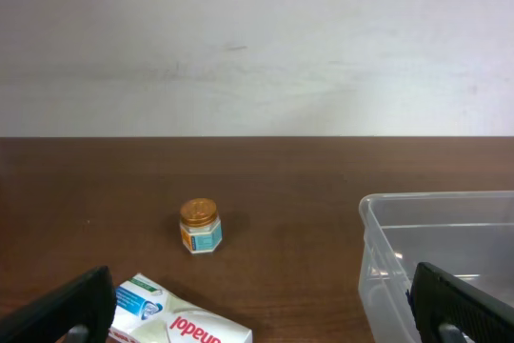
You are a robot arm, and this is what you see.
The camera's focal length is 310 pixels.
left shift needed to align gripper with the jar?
yes
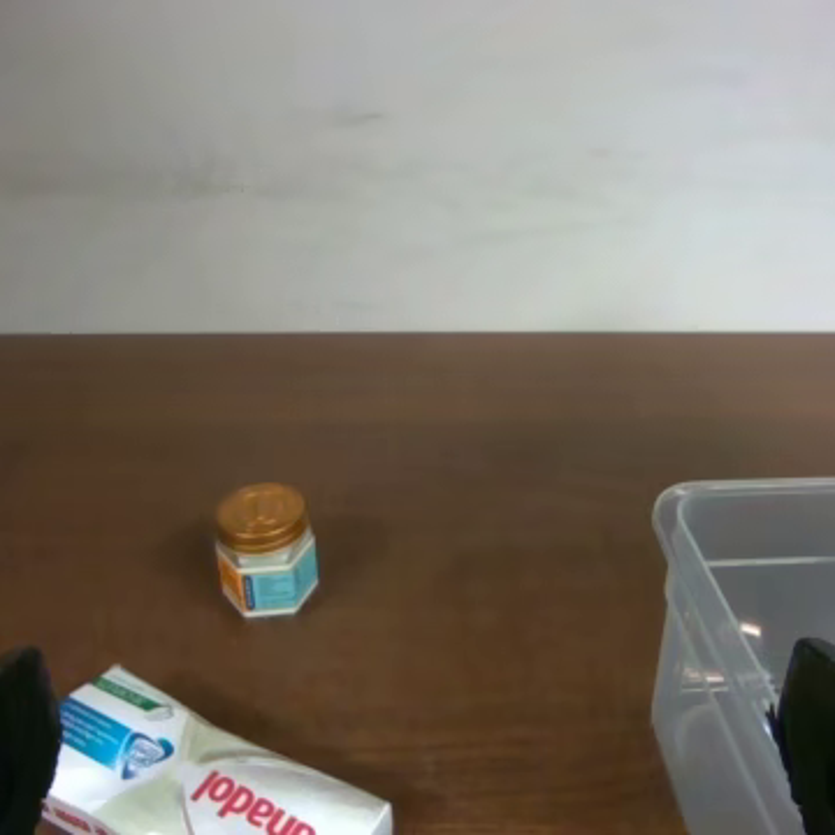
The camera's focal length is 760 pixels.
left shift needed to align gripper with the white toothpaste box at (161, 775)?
yes
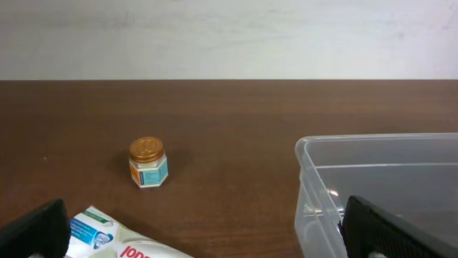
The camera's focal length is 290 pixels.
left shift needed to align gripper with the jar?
yes
